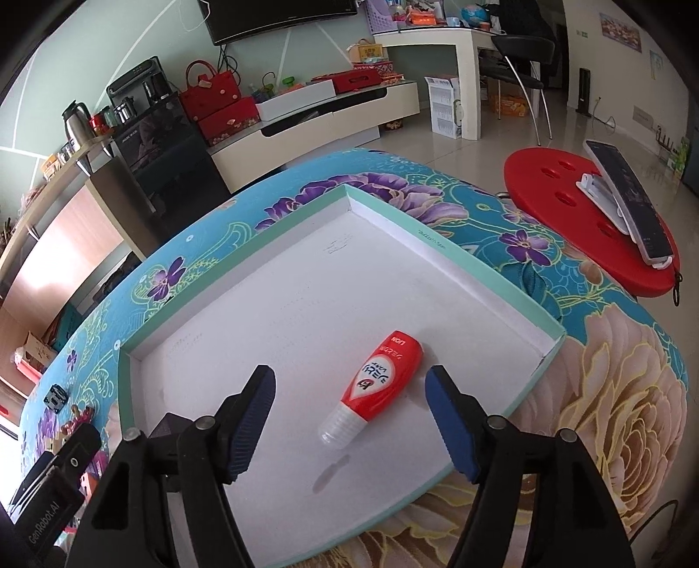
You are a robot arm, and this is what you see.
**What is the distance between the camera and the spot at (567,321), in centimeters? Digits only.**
14.2

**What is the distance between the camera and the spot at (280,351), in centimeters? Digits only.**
18.8

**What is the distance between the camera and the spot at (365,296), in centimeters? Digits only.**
19.9

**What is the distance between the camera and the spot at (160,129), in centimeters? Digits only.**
71.6

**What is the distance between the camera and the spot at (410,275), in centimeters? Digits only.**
20.0

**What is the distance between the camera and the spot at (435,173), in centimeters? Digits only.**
29.1

